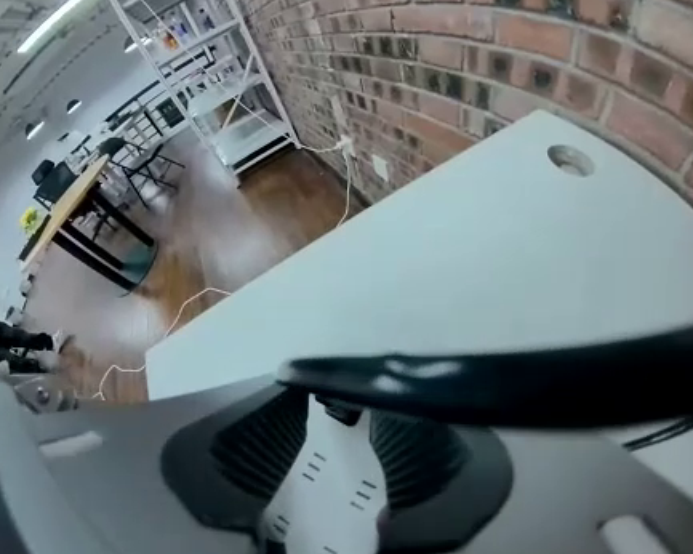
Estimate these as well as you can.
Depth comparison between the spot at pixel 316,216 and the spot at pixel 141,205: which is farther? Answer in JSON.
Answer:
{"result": "spot at pixel 141,205"}
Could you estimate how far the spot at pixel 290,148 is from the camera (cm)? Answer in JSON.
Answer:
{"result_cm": 178}
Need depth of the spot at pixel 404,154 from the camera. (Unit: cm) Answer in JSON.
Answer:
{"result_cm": 67}
